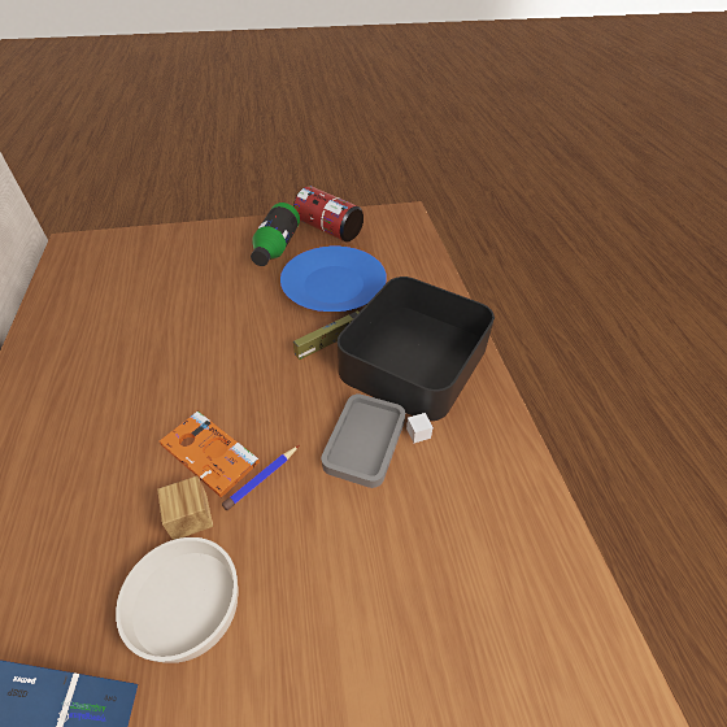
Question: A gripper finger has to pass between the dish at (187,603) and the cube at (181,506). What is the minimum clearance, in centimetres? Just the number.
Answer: 1.4

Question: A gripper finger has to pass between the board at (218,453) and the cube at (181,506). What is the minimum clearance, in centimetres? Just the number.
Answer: 0.7

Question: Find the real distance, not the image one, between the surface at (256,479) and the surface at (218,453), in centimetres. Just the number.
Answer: 6.6

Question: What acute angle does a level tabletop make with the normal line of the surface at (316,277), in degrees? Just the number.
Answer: 88

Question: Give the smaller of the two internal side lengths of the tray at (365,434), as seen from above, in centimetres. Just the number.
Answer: 6.4

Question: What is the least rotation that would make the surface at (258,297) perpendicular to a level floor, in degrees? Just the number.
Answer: 90

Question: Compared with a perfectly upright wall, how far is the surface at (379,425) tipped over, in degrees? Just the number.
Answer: 90

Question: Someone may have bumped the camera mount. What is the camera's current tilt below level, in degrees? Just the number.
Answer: 48

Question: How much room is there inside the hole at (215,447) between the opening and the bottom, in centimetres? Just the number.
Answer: 0.6

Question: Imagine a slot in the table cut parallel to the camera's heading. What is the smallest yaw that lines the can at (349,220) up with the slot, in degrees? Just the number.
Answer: 52

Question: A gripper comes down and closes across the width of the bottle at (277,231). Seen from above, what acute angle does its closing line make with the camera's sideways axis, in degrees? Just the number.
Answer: 12

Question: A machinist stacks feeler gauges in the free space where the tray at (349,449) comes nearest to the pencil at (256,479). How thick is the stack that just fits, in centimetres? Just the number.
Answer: 3.4

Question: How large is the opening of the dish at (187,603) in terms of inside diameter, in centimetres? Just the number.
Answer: 10.3

